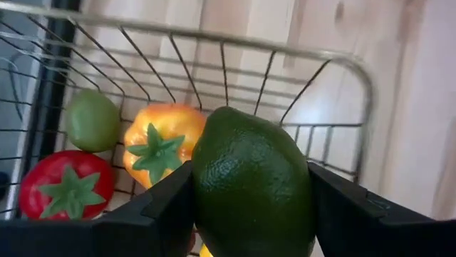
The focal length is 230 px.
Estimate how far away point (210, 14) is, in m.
0.247
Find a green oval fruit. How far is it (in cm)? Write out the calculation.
Position in the image: (92, 118)
Edges: (92, 90), (92, 151)
Size in pixels = 151 - 90 = 61 px
Actual size ≈ 5.9 cm
Distance from the camera = focal length * actual size / size in pixels = 230 * 5.9 / 61 = 22.2 cm
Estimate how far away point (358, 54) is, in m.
0.238
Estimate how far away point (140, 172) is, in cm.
18.7
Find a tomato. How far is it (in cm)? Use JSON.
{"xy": [67, 186], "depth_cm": 19.0}
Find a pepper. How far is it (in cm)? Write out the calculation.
Position in the image: (164, 132)
Edges: (136, 179), (184, 105)
Size in pixels = sqrt((184 - 136)^2 + (179 - 105)^2) = 88 px
Actual size ≈ 7.4 cm
Distance from the camera = focal length * actual size / size in pixels = 230 * 7.4 / 88 = 19.3 cm
